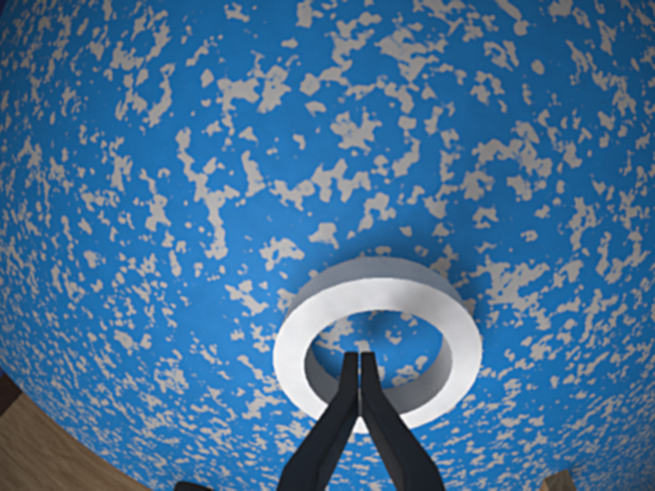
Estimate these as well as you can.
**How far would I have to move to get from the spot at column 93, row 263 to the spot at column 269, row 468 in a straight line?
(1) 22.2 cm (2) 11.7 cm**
1

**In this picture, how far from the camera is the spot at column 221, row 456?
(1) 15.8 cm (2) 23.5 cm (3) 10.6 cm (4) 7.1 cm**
2

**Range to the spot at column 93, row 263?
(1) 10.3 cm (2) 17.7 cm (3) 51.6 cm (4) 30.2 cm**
2

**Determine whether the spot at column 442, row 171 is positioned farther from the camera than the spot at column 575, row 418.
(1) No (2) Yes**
1

